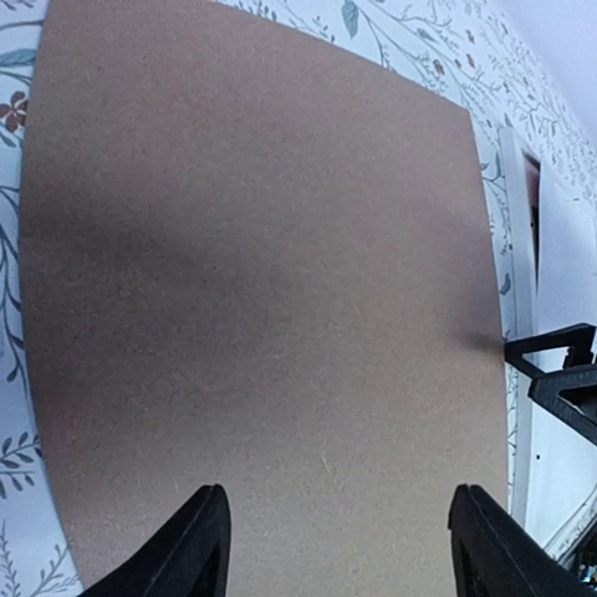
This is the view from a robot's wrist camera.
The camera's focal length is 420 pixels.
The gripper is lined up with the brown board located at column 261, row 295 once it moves 3.2 cm to the left and 1.3 cm up.
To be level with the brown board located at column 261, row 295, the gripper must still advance 9.0 cm.
